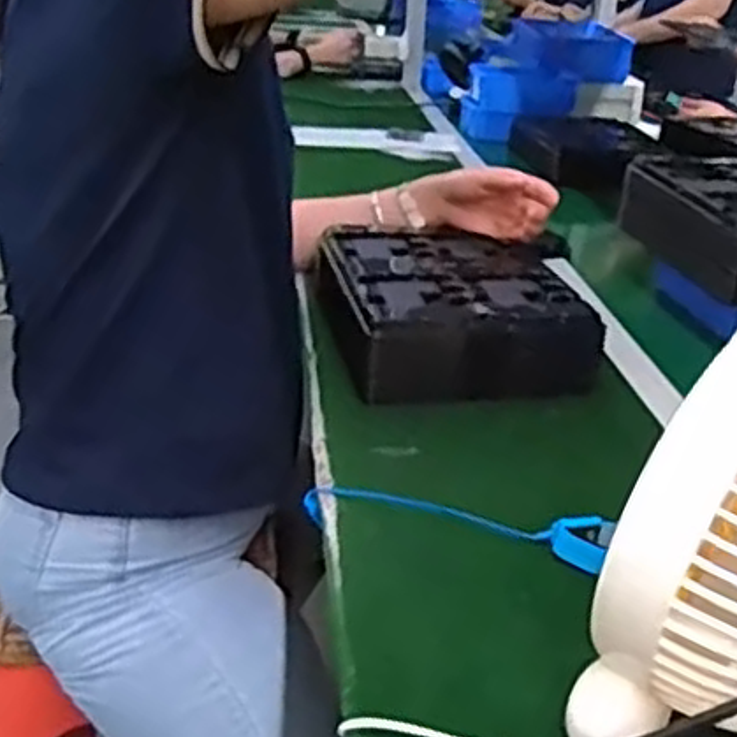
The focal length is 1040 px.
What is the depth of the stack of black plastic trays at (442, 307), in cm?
103.3
